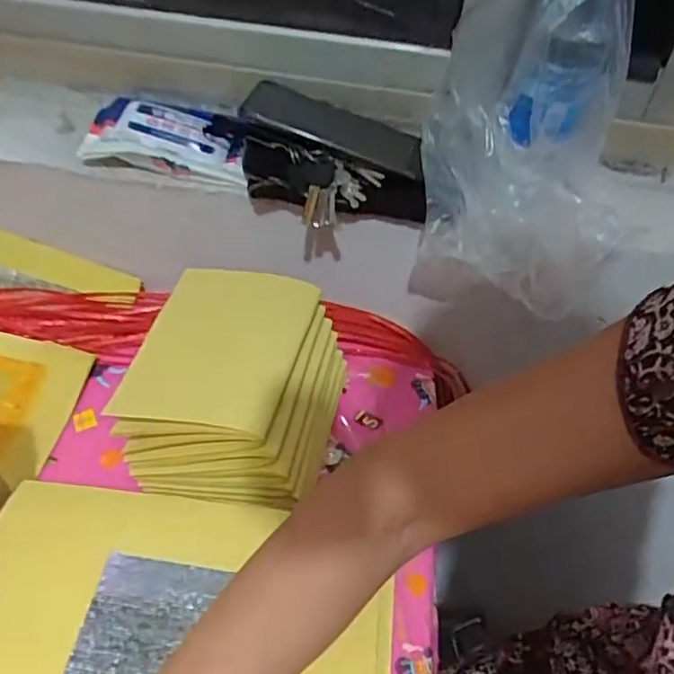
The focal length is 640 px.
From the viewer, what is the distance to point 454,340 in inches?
25.05

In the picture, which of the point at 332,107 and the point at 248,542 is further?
the point at 332,107

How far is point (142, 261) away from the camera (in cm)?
64.4

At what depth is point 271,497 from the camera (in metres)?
0.438

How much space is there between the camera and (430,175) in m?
0.531

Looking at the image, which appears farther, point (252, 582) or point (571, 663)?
point (571, 663)

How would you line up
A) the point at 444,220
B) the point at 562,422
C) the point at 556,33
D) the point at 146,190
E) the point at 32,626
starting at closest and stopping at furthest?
the point at 562,422 → the point at 32,626 → the point at 556,33 → the point at 444,220 → the point at 146,190

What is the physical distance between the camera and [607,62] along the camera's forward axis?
476 mm

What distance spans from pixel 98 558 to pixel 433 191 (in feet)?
1.199

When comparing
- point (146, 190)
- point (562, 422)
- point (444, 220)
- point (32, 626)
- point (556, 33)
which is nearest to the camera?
point (562, 422)

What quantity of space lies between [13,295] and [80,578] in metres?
0.346

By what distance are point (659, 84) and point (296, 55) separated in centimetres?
33.8

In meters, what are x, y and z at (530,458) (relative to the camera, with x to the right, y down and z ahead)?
(0.090, 0.057, 0.295)

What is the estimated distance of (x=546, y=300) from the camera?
51.8 centimetres

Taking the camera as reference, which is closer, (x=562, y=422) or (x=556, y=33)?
(x=562, y=422)

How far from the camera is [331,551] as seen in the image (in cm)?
31.4

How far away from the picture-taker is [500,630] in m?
1.003

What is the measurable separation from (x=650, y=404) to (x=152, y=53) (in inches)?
21.20

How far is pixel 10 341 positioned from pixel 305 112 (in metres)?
0.345

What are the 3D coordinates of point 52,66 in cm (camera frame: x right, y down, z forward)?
(-29.1, -27.7, 65.0)

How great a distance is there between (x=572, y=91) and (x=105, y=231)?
44.0 centimetres

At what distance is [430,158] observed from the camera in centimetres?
54.0

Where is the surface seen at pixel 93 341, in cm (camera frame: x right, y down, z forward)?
(-22.7, 0.4, 59.3)
